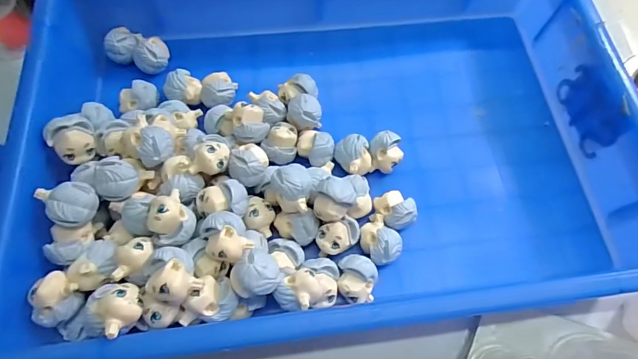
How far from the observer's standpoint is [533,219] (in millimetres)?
265

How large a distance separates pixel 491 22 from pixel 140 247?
320 mm

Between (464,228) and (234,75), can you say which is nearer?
(464,228)

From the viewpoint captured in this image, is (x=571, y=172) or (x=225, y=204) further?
(x=571, y=172)

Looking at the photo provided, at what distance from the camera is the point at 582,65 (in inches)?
10.51

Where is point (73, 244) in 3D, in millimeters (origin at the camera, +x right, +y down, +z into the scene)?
(-134, 35, 224)

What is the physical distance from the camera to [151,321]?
205 mm

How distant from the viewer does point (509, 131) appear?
292 mm

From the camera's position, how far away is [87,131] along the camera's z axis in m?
0.242

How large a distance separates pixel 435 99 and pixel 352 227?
0.127 meters

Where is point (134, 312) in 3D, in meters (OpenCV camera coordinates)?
(-0.085, 0.061, 0.192)

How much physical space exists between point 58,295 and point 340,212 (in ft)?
0.495

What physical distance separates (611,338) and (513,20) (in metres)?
0.249

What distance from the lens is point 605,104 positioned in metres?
0.250

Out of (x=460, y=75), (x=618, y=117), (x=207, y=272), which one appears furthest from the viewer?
(x=460, y=75)

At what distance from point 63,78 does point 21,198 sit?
9.1 cm

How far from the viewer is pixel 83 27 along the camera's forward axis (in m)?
0.282

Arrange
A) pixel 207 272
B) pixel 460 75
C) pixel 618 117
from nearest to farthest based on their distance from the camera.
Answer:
1. pixel 207 272
2. pixel 618 117
3. pixel 460 75

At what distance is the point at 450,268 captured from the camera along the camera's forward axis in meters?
0.257

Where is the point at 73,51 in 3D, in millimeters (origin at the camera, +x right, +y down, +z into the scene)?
(-169, -89, 274)

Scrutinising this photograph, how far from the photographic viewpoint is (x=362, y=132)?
0.957 ft

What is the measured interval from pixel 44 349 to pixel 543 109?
354mm

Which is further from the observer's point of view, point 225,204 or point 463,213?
point 463,213
